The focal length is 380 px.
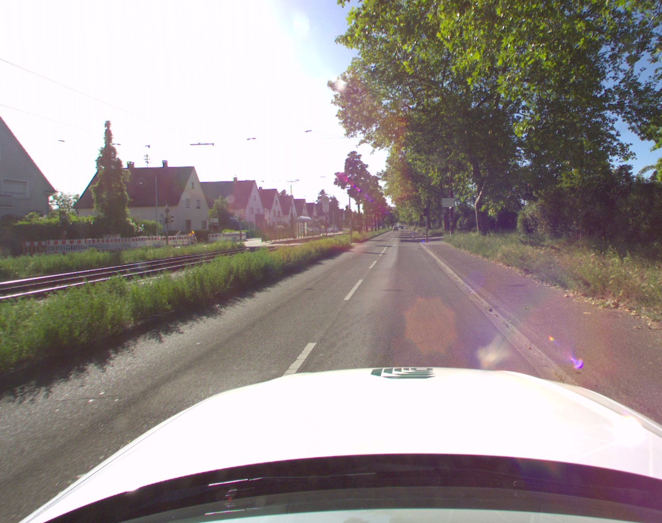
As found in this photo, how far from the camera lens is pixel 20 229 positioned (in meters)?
28.1

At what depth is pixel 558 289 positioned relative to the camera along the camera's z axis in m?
7.32

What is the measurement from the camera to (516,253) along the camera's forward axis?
1035cm

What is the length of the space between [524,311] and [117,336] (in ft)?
19.8

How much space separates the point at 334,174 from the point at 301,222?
1179cm

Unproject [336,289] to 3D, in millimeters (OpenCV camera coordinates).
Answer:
(219, 649, 9476)

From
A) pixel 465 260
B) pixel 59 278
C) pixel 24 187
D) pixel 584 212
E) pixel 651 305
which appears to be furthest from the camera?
pixel 24 187

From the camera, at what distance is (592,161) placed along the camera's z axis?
51.6ft

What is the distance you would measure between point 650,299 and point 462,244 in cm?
1510

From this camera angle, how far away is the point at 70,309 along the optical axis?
232 inches

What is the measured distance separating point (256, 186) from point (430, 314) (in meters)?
79.9

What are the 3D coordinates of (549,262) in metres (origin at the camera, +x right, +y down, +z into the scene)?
(5.16, 0.05, 8.23)

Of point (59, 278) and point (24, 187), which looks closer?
point (59, 278)

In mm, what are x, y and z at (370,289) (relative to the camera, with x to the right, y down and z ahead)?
(1041, 651, 9395)

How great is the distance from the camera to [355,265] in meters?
14.7

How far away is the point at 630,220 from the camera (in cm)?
1432

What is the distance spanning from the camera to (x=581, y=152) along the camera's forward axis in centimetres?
1468

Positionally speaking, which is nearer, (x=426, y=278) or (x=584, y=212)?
(x=426, y=278)

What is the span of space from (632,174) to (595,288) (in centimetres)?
1542

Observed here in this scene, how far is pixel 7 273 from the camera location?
15.1 meters

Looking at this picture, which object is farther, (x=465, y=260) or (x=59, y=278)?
(x=59, y=278)

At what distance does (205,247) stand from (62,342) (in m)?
22.7

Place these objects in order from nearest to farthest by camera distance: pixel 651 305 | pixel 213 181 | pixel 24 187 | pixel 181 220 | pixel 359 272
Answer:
pixel 651 305 < pixel 359 272 < pixel 24 187 < pixel 181 220 < pixel 213 181
